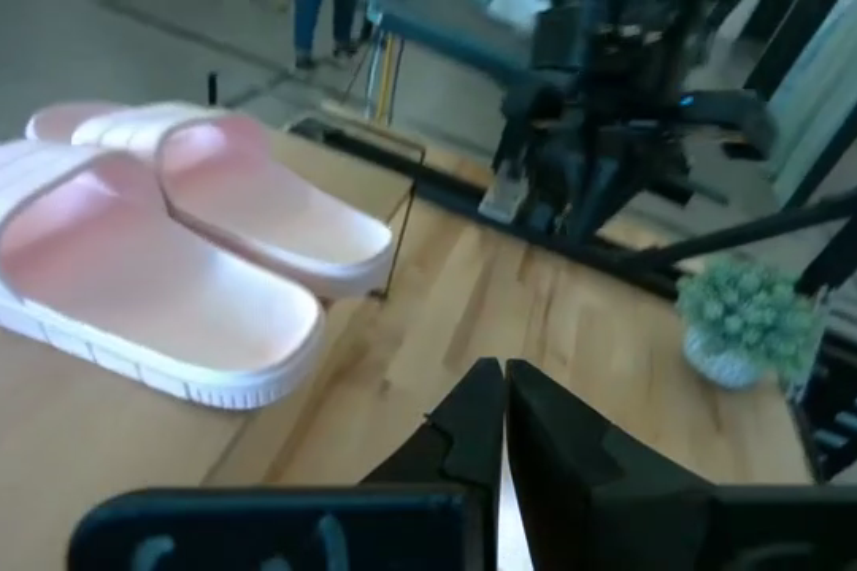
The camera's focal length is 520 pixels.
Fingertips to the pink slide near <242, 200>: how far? About 27.5 cm
